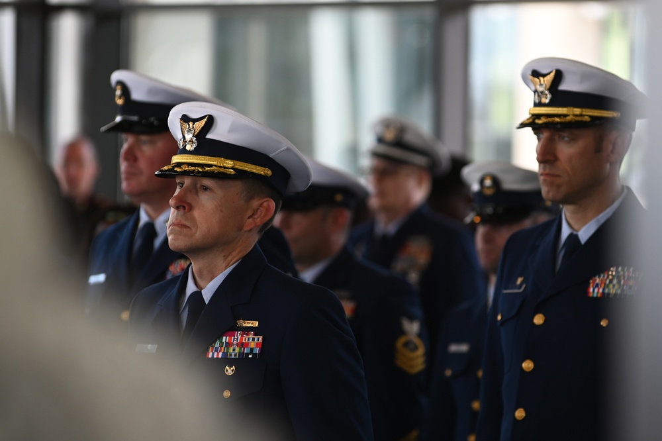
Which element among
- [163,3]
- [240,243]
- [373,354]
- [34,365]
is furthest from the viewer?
[163,3]

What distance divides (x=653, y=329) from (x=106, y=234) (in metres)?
4.14

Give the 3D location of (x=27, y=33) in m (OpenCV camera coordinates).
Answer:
(-2.27, -1.40, 14.23)

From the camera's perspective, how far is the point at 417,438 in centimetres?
690

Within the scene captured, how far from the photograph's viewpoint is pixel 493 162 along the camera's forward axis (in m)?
7.03

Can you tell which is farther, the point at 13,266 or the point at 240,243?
the point at 240,243

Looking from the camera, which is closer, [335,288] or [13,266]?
[13,266]

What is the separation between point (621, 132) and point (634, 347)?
2496mm

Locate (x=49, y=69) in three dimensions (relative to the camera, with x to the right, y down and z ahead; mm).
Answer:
(-2122, -1134, 14352)

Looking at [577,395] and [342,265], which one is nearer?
[577,395]

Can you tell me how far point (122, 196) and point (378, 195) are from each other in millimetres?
5268

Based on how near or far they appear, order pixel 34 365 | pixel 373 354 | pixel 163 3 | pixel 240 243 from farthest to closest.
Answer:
1. pixel 163 3
2. pixel 373 354
3. pixel 240 243
4. pixel 34 365

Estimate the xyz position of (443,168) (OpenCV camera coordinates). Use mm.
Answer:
(605, -280, 10281)

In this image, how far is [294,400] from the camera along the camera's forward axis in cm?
380

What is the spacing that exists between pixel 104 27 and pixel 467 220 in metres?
7.74

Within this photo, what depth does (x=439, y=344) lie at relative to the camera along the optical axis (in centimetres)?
695

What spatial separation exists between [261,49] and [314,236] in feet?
23.8

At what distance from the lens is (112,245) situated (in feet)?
19.9

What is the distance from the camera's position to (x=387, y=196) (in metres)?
9.37

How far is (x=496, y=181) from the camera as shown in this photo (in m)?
6.82

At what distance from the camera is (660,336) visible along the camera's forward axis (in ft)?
7.46

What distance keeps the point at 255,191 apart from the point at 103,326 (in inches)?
49.1

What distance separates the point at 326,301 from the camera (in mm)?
4012
